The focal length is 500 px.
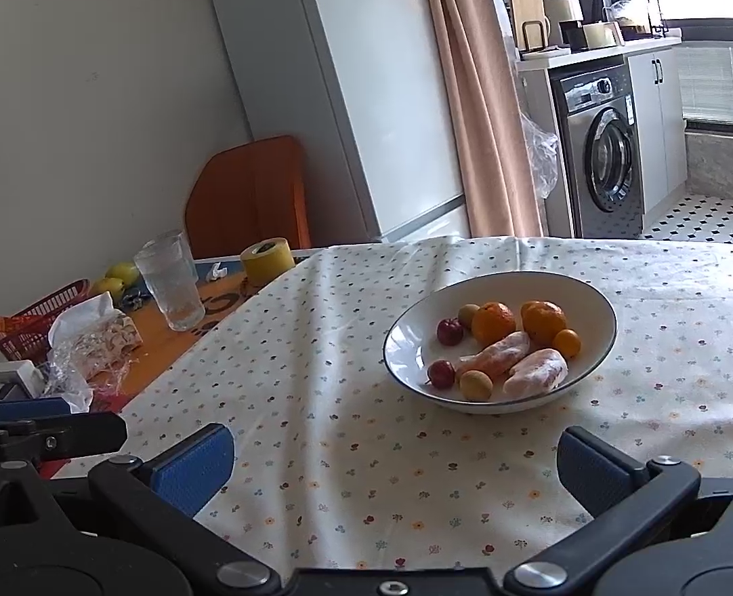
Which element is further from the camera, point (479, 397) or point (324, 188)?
point (324, 188)

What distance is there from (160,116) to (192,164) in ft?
0.613

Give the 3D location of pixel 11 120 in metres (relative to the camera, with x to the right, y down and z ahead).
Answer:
(-1.019, -0.507, 1.116)

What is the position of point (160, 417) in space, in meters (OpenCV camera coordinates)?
(-0.227, 0.129, 0.513)

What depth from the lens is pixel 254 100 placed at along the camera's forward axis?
146.6 centimetres

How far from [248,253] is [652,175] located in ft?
6.945

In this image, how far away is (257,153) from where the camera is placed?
4.699 ft

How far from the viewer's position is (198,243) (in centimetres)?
151.4

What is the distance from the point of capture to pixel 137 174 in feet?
4.577

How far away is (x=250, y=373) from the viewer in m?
0.551

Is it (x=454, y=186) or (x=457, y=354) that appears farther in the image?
(x=454, y=186)

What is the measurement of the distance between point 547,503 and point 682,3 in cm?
296.1

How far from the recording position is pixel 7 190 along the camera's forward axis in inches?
45.35

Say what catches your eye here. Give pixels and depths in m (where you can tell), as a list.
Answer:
- yellow tape roll [267, 262]: 0.775 m
- red basket [40, 311]
- white bowl [412, 335]: 0.486 m

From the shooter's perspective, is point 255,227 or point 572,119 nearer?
point 255,227

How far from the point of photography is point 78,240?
51.88 inches

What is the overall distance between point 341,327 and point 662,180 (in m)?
2.309

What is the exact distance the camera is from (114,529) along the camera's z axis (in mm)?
74
